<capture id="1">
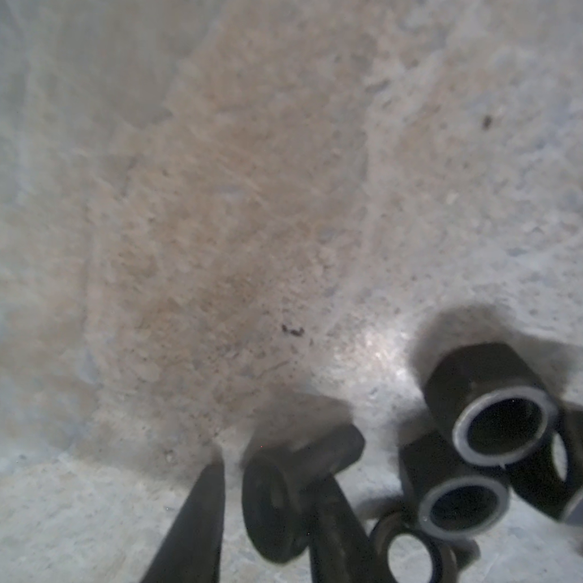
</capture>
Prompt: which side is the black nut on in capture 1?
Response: right

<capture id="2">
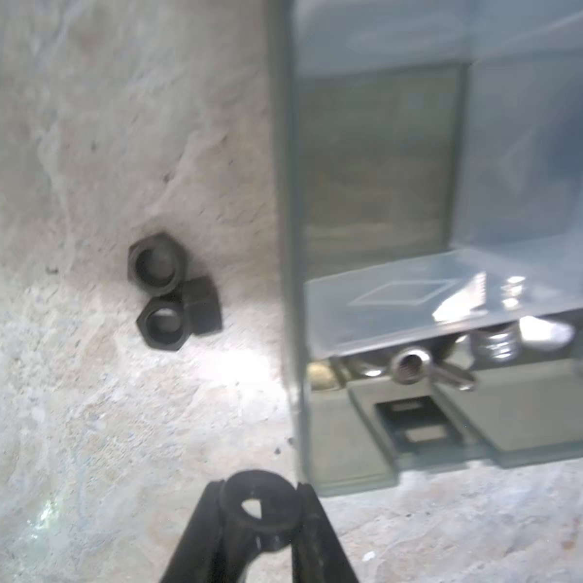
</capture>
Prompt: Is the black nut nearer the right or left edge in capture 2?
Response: left

